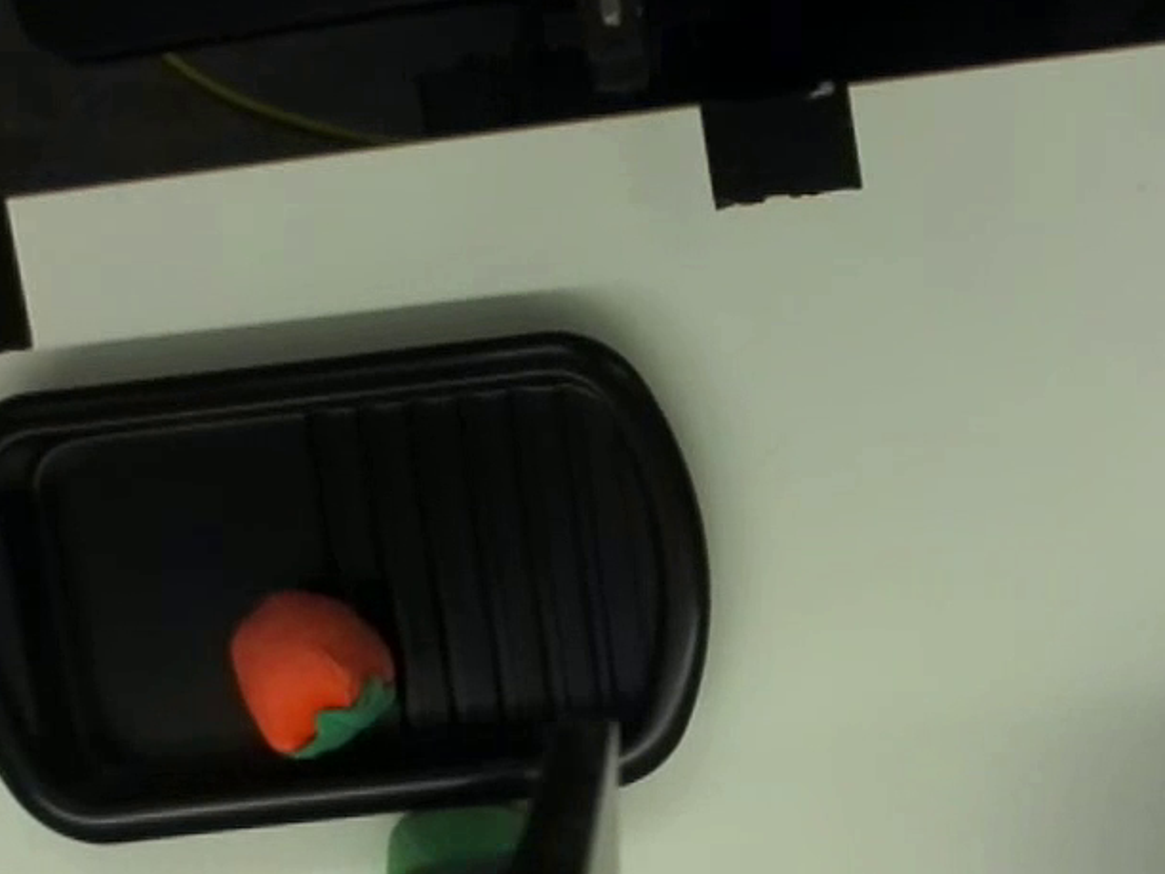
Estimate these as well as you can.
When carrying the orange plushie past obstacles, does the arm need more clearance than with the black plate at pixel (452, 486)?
no
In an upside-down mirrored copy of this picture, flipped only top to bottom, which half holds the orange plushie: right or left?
left
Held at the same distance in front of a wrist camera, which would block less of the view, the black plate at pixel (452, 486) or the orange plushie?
the orange plushie
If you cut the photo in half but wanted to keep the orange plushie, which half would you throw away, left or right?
right
